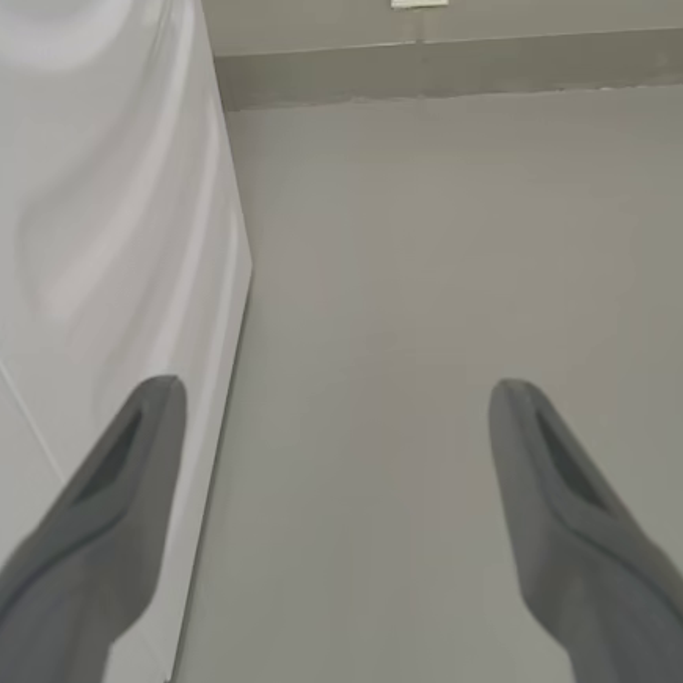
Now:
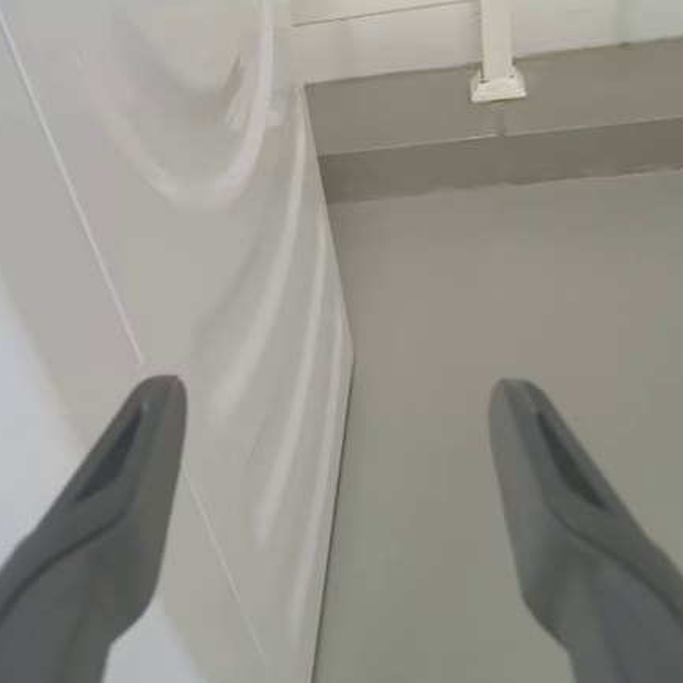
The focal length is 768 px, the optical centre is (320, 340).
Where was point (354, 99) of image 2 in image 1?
out of view
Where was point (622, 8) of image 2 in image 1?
out of view
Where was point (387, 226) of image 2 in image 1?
[294, 137]
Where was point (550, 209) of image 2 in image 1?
[467, 126]
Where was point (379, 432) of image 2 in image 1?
[275, 351]
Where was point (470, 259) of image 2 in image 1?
[382, 175]
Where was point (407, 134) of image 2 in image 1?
[322, 39]
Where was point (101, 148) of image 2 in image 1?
out of view
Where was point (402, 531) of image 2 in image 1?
[293, 453]
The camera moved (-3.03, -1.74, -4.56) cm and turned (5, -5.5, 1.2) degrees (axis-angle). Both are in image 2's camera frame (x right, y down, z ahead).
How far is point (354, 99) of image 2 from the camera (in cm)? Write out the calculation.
In image 1: out of view, so can't triangulate
Depth by eye ≈ 121.7 cm
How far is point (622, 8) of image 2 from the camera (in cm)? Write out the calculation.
In image 1: out of view, so can't triangulate
Depth by eye ≈ 112.3 cm
